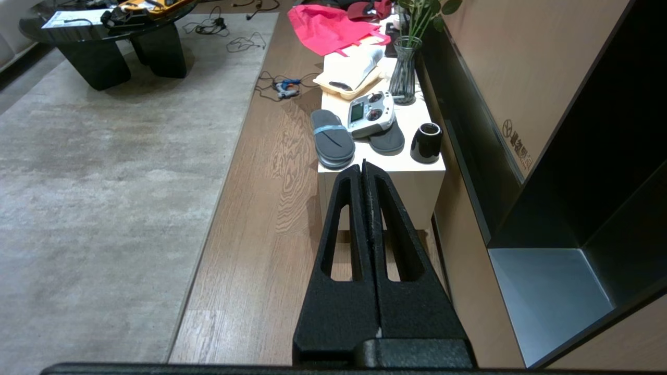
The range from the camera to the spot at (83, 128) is 1.81 m.
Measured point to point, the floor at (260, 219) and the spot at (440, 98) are 0.85 m apart.
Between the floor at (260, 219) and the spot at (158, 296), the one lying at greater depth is the floor at (260, 219).
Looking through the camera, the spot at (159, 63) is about 2.10 m away.
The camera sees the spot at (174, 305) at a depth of 1.13 m.
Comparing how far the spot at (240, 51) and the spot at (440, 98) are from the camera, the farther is the spot at (240, 51).
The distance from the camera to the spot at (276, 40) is 2.48 m.
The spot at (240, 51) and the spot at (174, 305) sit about 1.85 m from each other.
